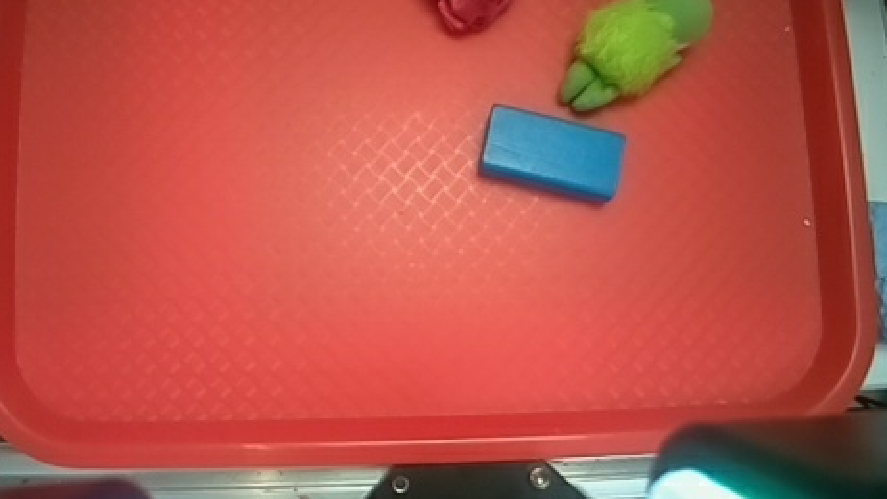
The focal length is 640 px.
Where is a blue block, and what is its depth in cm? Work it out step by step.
Location: (551, 152)
Edge pixels: (484, 138), (620, 170)
Apparent size = √((620 - 484)² + (170 - 138)²) = 140 px
Physical size ≈ 6.2 cm
Depth = focal length · physical size / apparent size = 640 · 6.2 / 140 = 28.3 cm
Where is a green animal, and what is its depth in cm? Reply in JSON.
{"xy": [636, 35], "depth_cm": 26.7}
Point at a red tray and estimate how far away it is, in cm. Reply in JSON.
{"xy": [223, 327], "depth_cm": 28.5}
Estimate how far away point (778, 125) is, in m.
0.297
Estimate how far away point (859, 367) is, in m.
0.277
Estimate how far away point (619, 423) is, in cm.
27.9
